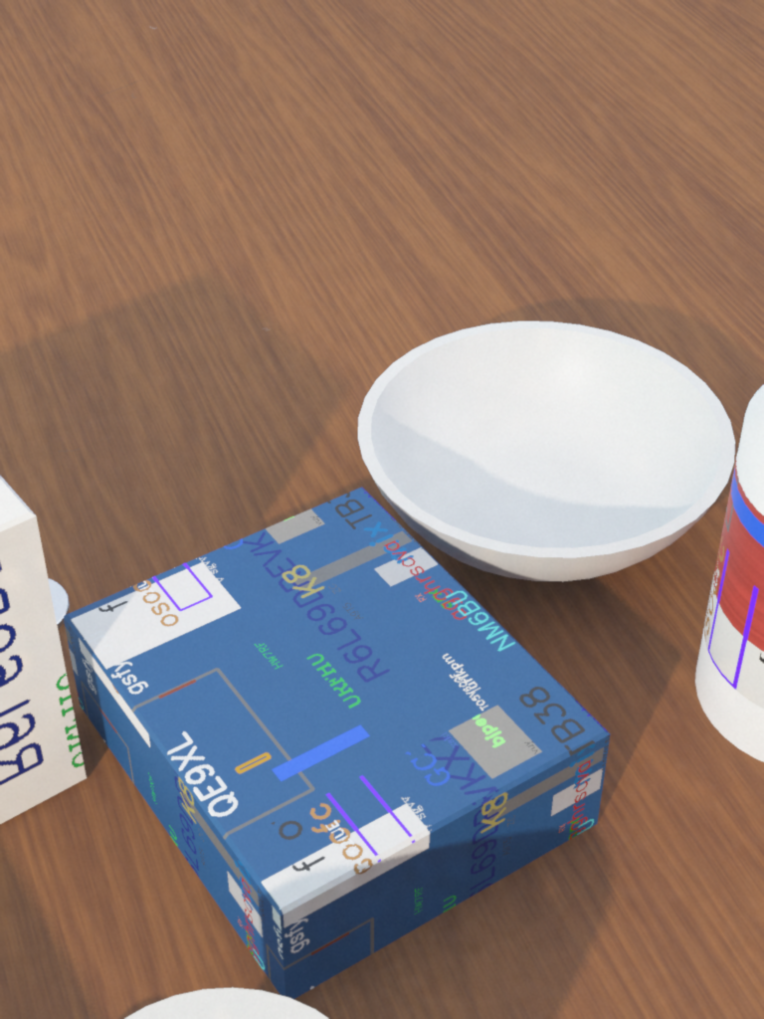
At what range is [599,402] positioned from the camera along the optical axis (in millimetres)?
403

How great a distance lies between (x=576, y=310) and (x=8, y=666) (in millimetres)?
220

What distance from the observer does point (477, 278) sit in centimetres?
46.8

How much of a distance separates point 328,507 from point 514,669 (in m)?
0.061

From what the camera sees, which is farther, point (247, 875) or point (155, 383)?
point (155, 383)

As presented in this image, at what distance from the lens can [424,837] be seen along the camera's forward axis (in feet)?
0.929

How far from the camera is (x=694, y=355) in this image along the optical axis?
0.439 m

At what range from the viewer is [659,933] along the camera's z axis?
30.1 centimetres

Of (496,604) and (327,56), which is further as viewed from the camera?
(327,56)

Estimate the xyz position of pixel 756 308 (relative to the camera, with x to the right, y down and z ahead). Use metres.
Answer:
(0.107, -0.057, 0.456)

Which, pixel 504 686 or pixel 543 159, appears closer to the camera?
pixel 504 686

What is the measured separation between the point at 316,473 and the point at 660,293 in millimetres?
126

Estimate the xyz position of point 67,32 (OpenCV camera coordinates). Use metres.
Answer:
(-0.116, -0.176, 0.590)

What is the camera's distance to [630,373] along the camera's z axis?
15.69 inches

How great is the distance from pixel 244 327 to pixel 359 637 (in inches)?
6.09

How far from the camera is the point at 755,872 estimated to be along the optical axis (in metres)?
0.311

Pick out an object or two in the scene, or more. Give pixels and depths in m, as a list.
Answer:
- bowl (545, 448): 0.402 m

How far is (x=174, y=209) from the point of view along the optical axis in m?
0.496
